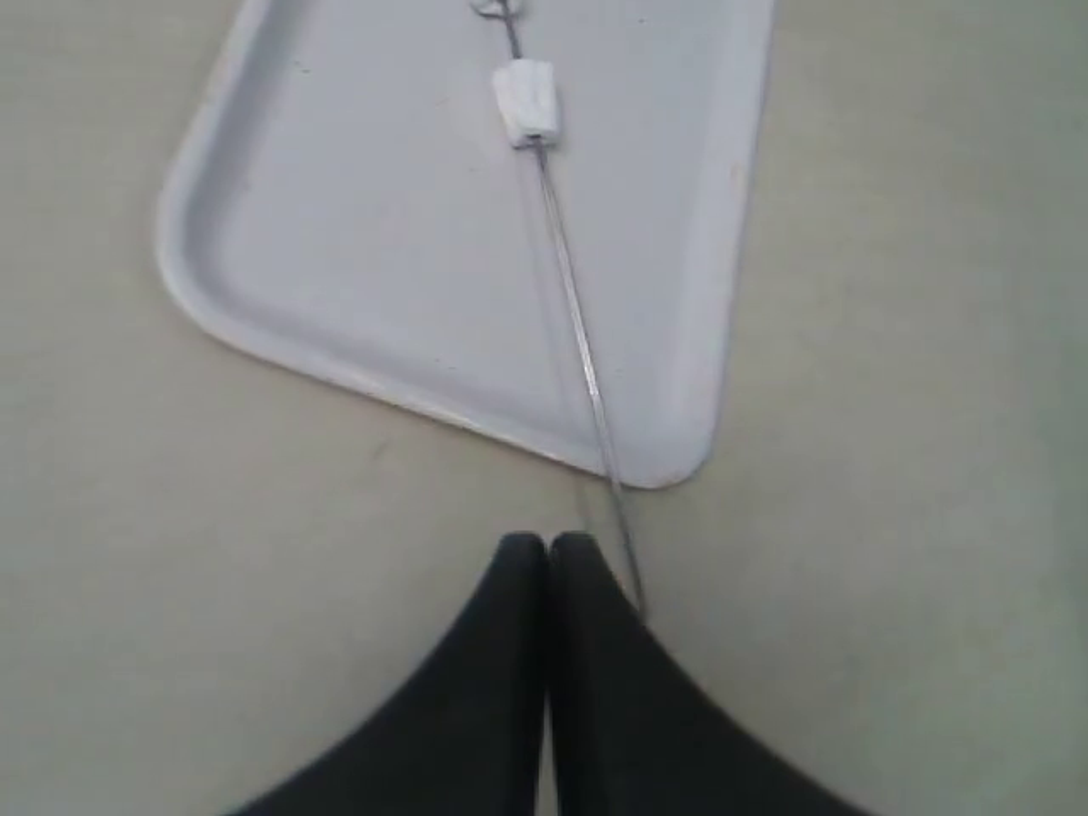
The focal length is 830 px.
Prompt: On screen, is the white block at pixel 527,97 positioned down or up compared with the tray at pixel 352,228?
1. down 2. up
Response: 2

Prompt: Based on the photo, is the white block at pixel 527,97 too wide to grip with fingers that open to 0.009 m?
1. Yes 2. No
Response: 1

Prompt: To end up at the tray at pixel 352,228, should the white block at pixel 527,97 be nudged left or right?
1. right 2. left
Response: 2

